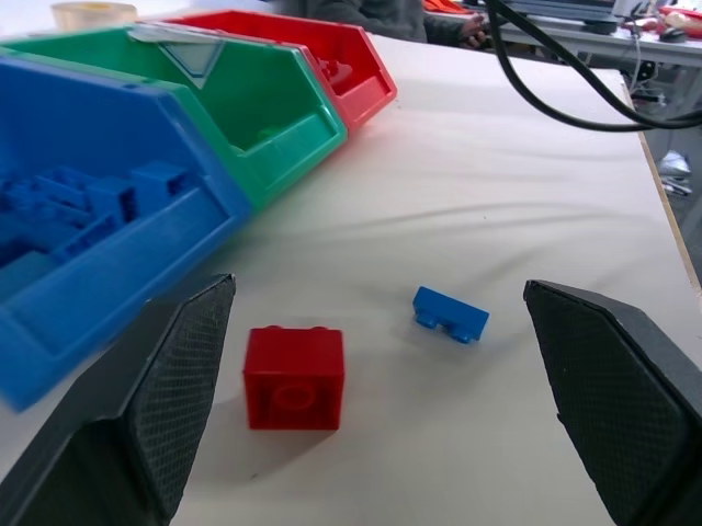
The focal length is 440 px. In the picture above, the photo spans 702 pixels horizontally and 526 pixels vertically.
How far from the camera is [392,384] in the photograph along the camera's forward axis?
0.16 meters

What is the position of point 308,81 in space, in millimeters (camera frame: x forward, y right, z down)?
(286, -27, -122)

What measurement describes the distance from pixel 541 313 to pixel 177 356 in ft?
0.25

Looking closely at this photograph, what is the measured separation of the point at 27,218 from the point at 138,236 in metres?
0.10

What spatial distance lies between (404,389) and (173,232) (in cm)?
10.8

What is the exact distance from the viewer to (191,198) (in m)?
0.18

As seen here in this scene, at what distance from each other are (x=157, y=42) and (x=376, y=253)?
0.742 ft

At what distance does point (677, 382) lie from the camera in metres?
0.06

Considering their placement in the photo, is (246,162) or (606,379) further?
(246,162)

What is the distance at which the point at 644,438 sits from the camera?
0.06 m

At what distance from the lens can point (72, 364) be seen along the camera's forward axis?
0.13 meters

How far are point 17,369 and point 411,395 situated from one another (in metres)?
0.12

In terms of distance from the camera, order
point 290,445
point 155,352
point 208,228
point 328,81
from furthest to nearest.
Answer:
point 328,81 → point 208,228 → point 290,445 → point 155,352

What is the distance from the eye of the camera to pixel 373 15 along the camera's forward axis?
1106 millimetres

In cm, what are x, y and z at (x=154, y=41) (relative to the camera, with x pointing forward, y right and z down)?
(30.0, -13.7, -15.7)

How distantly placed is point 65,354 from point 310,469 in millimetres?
83

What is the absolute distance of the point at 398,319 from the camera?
19.2 centimetres

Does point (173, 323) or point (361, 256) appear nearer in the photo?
point (173, 323)

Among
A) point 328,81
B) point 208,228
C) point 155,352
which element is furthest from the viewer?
point 328,81

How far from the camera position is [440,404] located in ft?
0.51

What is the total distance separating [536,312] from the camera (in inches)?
3.91

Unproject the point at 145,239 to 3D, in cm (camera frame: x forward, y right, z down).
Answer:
(16.1, -7.6, -0.9)

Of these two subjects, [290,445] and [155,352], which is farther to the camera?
[290,445]
